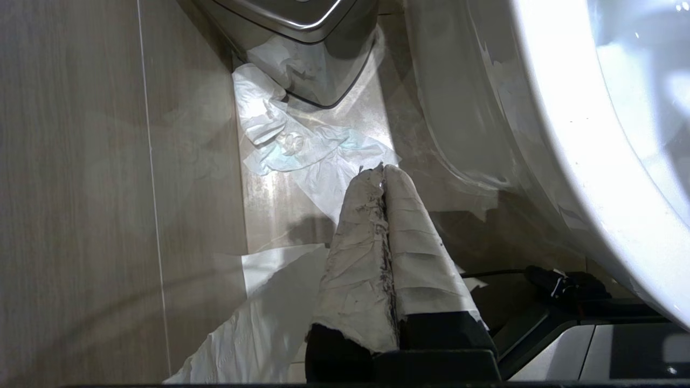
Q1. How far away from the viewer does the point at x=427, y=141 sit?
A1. Roughly 642 millimeters

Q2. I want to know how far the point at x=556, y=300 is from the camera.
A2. Roughly 450 millimeters

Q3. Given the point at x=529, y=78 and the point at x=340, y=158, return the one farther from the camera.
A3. The point at x=340, y=158

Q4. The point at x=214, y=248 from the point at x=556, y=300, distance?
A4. Roughly 460 millimeters

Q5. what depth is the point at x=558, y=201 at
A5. Roughly 233 millimeters

